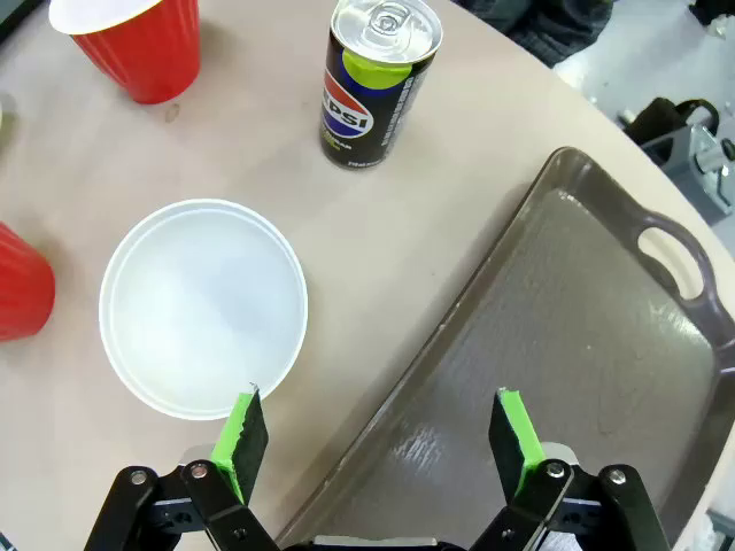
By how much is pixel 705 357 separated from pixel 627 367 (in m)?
0.104

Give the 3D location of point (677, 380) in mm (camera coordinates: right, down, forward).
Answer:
(251, 80, 275)

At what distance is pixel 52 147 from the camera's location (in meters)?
0.243

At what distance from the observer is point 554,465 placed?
91mm

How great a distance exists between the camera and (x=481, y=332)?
0.853 ft

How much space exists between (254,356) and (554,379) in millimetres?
196

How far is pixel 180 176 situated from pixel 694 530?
0.530 m

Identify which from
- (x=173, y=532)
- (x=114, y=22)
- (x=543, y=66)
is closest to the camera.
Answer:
(x=173, y=532)

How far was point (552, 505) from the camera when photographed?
77 millimetres

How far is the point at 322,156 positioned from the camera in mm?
268

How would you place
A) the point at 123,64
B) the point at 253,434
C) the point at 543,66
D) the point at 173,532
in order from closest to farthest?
1. the point at 173,532
2. the point at 253,434
3. the point at 123,64
4. the point at 543,66

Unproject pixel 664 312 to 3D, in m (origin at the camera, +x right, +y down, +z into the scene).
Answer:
(0.237, 0.023, 0.282)

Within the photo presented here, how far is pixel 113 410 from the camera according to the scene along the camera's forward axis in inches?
8.85

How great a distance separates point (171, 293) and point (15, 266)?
103mm

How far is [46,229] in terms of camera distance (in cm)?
23.5

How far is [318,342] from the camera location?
0.249 metres

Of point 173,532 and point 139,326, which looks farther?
point 139,326

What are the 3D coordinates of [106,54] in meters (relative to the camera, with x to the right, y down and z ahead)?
(-0.154, -0.132, 0.179)

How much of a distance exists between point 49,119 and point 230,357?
0.249 m

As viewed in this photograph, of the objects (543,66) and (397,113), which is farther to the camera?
(543,66)

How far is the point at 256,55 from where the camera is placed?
0.901 ft

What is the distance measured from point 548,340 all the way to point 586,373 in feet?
0.133

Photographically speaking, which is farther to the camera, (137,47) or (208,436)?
(208,436)
